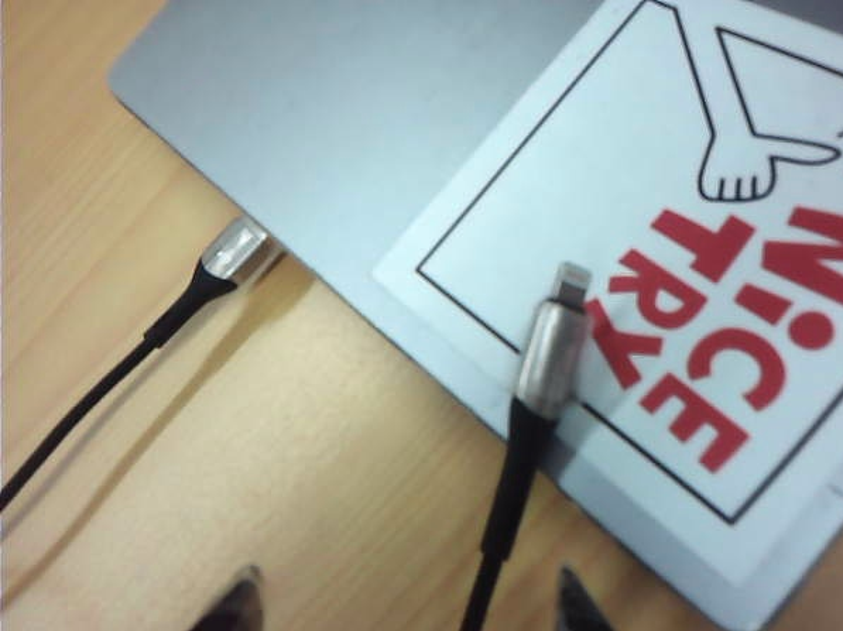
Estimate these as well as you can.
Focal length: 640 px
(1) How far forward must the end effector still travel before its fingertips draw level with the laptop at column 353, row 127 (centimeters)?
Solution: 9.7 cm.
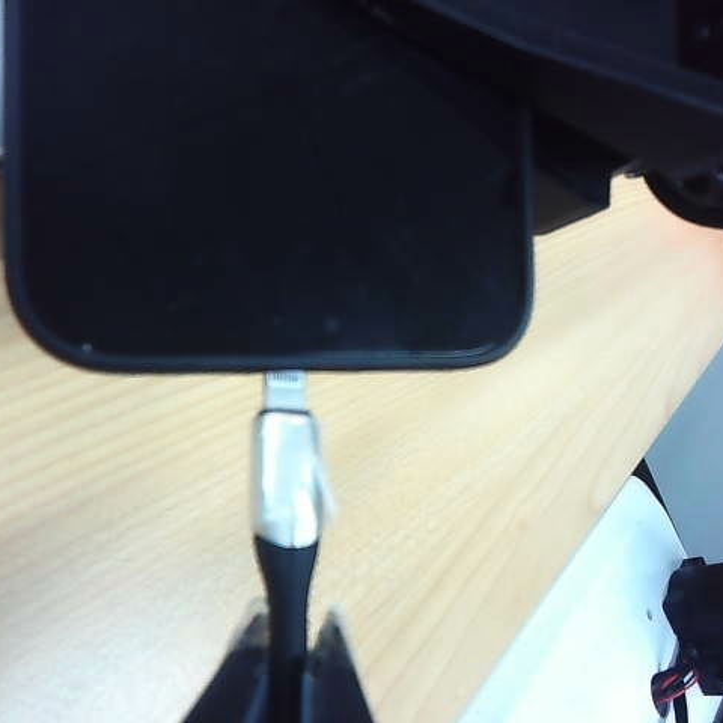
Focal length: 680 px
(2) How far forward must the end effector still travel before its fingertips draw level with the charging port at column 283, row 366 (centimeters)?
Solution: 1.4 cm.
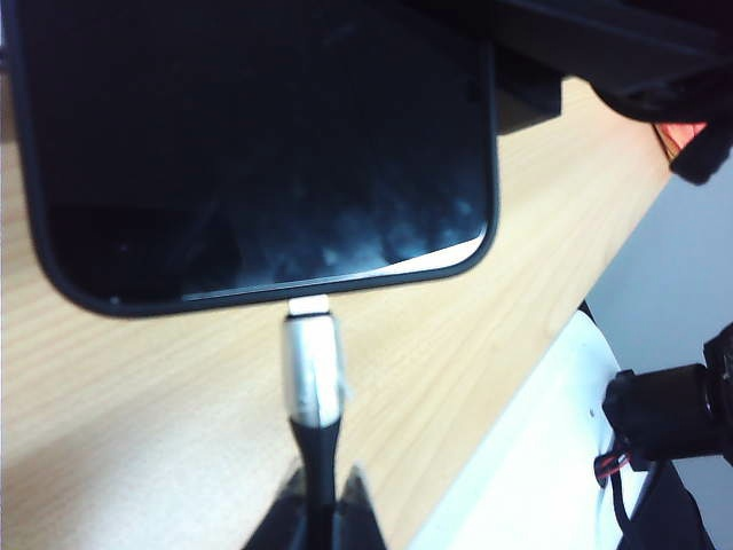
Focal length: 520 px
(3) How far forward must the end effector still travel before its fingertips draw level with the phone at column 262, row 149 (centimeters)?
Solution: 1.4 cm.
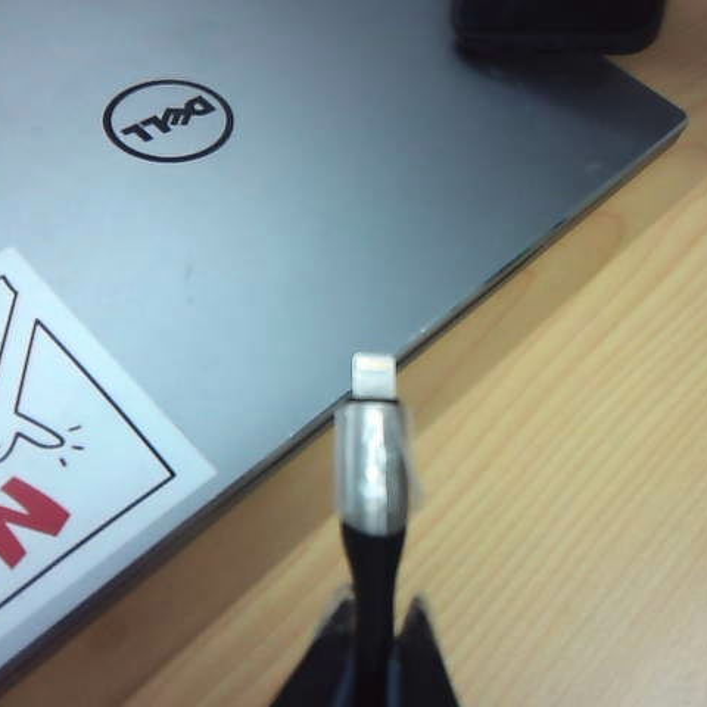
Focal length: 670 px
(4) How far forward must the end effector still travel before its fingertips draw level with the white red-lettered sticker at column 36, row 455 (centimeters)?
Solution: 6.1 cm.
